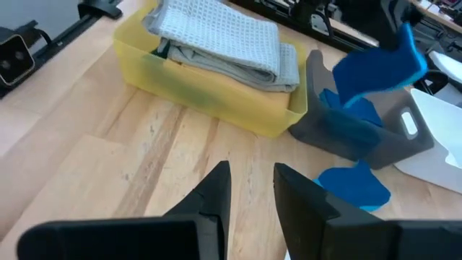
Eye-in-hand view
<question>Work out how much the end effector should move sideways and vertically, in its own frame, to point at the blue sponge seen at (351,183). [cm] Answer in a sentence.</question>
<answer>To line the gripper up with the blue sponge seen at (351,183) in its own frame, it should move 15.5 cm right and 12.5 cm down.</answer>
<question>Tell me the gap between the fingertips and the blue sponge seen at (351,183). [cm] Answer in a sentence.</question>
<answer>The straight-line distance between the gripper tips and the blue sponge seen at (351,183) is 26.9 cm.</answer>
